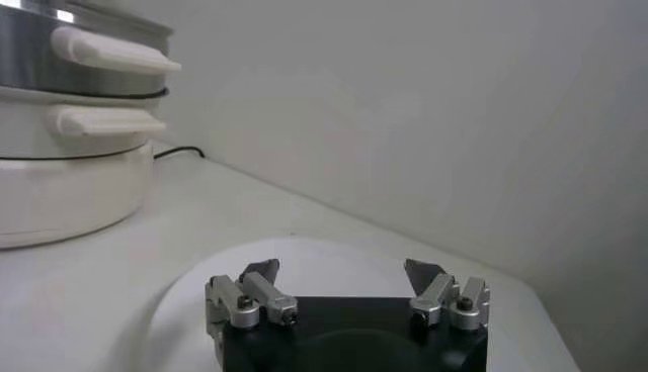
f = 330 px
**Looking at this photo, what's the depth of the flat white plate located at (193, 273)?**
~11.9 inches

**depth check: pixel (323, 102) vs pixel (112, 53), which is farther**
pixel (323, 102)

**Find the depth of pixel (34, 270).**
~11.3 inches

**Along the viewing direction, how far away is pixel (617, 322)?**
~20.2 inches

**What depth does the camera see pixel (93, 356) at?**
~9.1 inches

